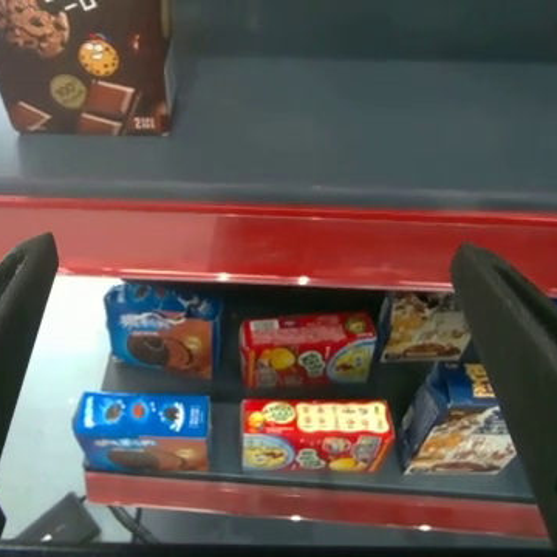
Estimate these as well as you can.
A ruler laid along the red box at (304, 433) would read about 6 in.
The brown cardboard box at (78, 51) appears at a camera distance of 10 in.
